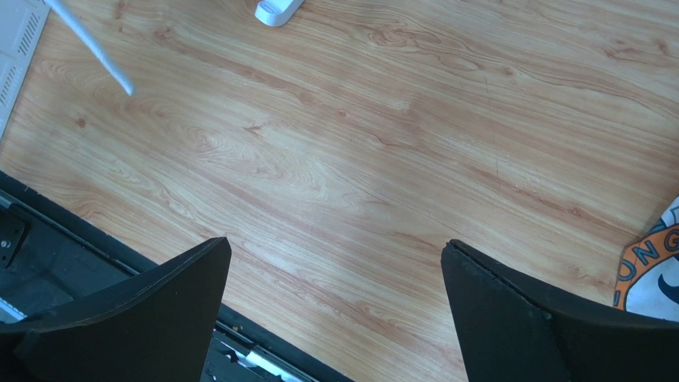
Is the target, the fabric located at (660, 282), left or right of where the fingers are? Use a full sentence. In the photo, the fabric located at (660, 282) is found to the right of the gripper.
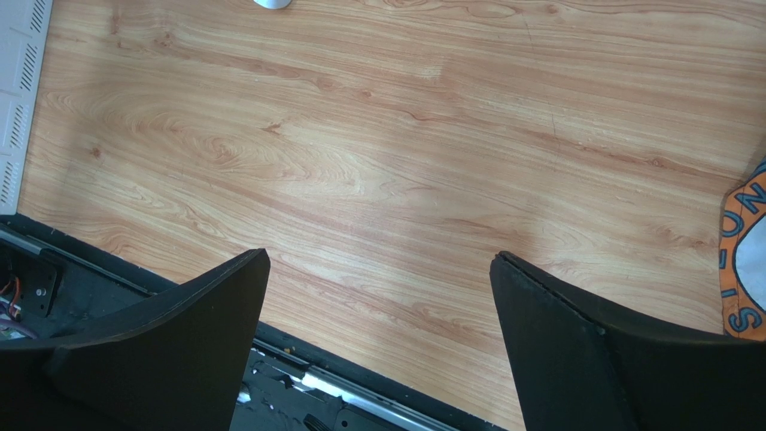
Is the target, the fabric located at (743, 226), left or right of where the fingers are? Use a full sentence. In the photo, the fabric located at (743, 226) is found to the right of the gripper.
